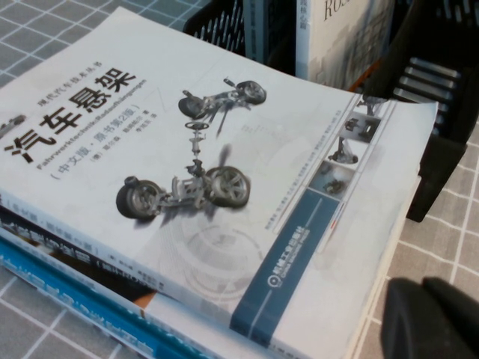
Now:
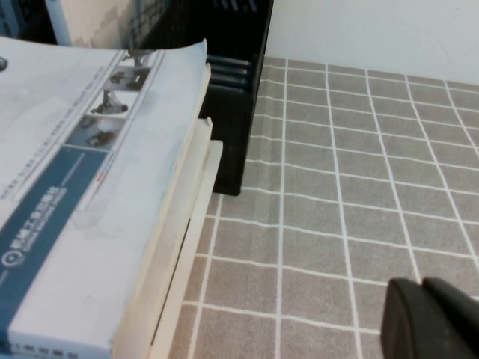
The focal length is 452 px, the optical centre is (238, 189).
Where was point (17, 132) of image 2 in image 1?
[275, 168]
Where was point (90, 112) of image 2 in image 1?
[327, 158]
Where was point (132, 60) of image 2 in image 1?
[365, 107]
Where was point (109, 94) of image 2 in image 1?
[343, 142]
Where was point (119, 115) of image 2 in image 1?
[350, 166]
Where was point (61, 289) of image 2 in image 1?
[305, 316]
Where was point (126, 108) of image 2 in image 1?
[356, 160]
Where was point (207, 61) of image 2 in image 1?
[414, 67]
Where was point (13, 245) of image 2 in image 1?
[274, 271]
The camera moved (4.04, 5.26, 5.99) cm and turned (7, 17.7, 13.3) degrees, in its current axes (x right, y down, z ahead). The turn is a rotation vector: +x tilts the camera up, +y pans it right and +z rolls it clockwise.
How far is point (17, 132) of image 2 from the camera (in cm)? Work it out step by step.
In image 1: (275, 168)
Lens distortion: small
Corrected for the turn = (275, 168) rotated by (-7, -17.7, -13.3) degrees = (135, 232)
Disparity in x = 135 - 17 = 118 px
Pixels from centre = 135 - 238 = -103 px
Depth = (focal length * move right - pixels from centre * move ahead) / disparity = (452 * 4.04 - (-103) * 5.99) / 118 = (1826.08 - (-616.97)) / 118 = 2443.05 / 118 = 20.7 cm
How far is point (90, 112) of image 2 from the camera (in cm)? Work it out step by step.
In image 1: (327, 158)
Lens distortion: small
Corrected for the turn = (327, 158) rotated by (-7, -17.7, -13.3) degrees = (184, 210)
Disparity in y = 210 - 112 = 98 px
Pixels from centre = 210 - 189 = 21 px
Depth = (focal length * move down - pixels from centre * move ahead) / disparity = (452 * 5.26 - 21 * 5.99) / 98 = (2377.52 - 125.79) / 98 = 2251.73 / 98 = 23.0 cm
